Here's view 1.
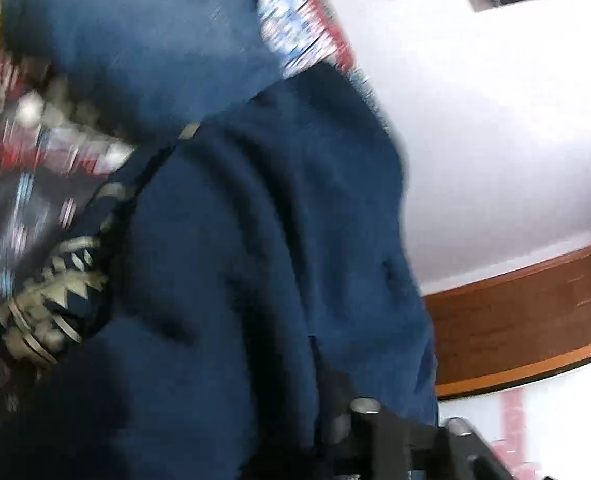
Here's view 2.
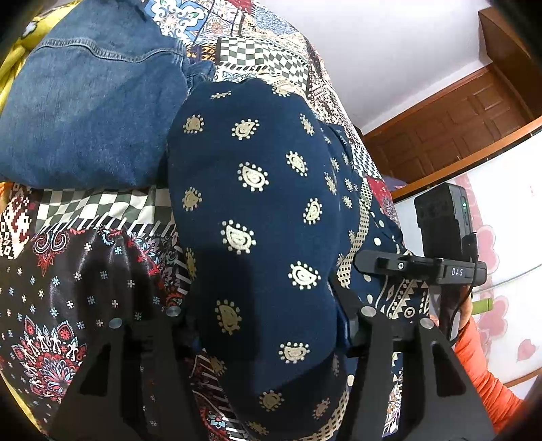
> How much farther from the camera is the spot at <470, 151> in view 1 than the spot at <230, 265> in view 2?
1.266 m
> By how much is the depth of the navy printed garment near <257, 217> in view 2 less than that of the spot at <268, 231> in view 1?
0.021 m
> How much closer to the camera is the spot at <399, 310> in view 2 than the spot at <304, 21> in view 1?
0.179 m
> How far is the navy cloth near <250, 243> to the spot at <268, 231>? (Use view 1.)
0.007 m
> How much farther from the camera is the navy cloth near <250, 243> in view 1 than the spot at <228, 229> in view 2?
0.021 m
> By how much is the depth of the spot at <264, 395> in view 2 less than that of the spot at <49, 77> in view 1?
0.052 m
